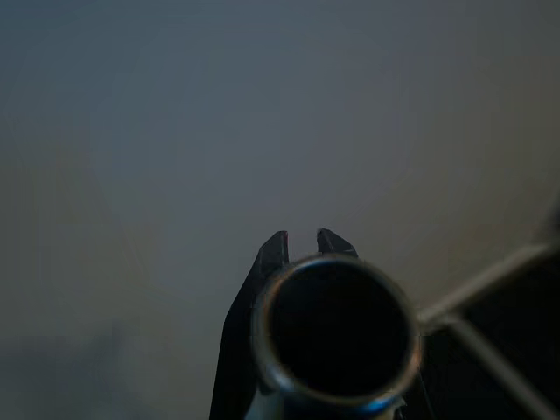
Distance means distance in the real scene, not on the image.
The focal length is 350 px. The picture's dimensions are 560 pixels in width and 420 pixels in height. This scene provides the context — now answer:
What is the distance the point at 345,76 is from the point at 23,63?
24.9 centimetres

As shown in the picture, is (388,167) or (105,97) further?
(388,167)

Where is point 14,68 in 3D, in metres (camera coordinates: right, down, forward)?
(-0.159, -0.086, 0.210)

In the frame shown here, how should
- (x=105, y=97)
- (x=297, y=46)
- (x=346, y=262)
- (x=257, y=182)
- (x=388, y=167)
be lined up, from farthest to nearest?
(x=388, y=167) → (x=257, y=182) → (x=297, y=46) → (x=105, y=97) → (x=346, y=262)

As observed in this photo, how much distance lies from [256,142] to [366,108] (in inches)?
4.94

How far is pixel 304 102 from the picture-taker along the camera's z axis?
1.065 ft

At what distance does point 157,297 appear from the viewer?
37.4 centimetres

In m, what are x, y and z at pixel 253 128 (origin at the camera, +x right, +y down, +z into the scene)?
(-0.023, -0.074, 0.315)

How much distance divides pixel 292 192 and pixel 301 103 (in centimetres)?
10.0

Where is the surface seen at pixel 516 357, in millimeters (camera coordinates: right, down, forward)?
(575, 353, 842)

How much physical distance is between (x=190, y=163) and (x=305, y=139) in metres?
0.12

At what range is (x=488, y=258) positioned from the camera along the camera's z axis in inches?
33.41

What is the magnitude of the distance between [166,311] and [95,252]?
11.5cm

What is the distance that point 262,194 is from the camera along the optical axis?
1.196ft

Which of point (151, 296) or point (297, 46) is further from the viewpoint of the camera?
point (151, 296)

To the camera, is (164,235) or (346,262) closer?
(346,262)

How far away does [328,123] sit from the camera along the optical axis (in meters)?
0.35

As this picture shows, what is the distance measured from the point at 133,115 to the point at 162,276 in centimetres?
17.3

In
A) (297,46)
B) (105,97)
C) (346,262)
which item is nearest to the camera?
(346,262)

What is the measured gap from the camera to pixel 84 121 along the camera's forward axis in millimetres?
246

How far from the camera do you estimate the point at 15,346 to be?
322 millimetres

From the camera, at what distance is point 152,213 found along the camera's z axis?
0.32 m

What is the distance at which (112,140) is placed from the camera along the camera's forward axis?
0.860ft
